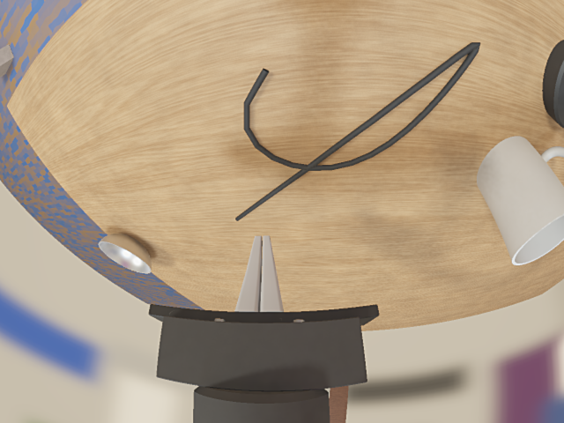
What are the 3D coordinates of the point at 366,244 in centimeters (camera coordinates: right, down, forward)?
(11.3, 4.4, 28.9)

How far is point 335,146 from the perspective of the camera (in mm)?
175

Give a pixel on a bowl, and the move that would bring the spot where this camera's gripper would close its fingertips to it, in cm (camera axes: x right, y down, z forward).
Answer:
(124, 256), offset (-31.7, 7.7, 25.9)

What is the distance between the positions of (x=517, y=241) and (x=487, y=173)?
0.07m

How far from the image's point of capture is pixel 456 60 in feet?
0.32

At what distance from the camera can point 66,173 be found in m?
0.23

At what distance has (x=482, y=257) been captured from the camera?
0.30 metres

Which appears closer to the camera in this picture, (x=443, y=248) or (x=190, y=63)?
(x=190, y=63)

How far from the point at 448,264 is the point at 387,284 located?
125 millimetres

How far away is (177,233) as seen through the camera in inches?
12.62

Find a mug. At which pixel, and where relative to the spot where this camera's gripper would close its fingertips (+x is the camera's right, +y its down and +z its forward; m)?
[521,197], offset (0.206, -0.027, -0.019)

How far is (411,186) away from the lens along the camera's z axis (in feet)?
0.66

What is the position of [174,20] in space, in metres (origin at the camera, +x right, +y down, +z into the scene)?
(-0.073, -0.131, 0.104)

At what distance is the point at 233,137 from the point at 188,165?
0.204 feet

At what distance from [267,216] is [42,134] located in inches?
13.63

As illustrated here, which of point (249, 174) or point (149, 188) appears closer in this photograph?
point (249, 174)

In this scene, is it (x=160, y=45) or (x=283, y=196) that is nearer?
(x=160, y=45)

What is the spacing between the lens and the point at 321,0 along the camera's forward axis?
0.306 feet

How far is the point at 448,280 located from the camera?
1.233 ft
